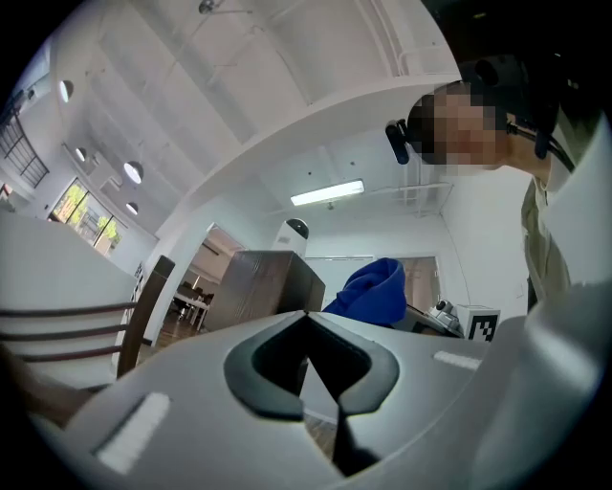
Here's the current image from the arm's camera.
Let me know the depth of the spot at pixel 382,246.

232.9 cm.

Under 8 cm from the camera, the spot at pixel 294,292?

Nope.

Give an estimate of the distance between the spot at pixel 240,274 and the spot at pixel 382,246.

255.0 cm.

